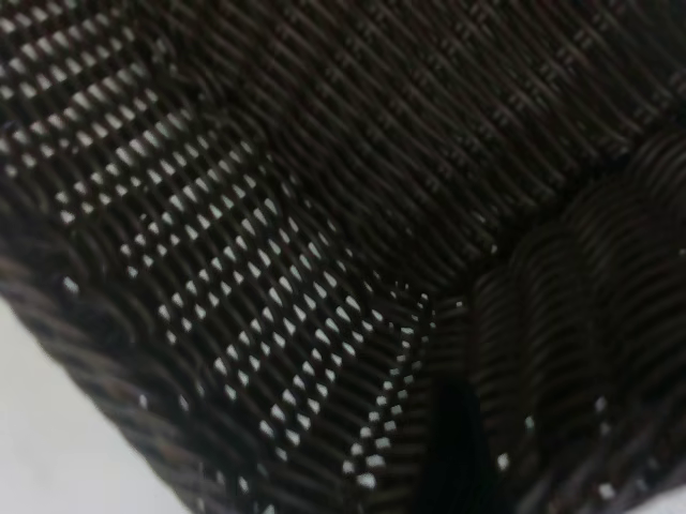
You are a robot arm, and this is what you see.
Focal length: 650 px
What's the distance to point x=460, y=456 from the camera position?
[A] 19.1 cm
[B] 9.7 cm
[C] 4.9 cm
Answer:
B
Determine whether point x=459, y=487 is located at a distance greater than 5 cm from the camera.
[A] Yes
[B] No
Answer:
A
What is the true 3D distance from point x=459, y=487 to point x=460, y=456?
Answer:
0.8 cm
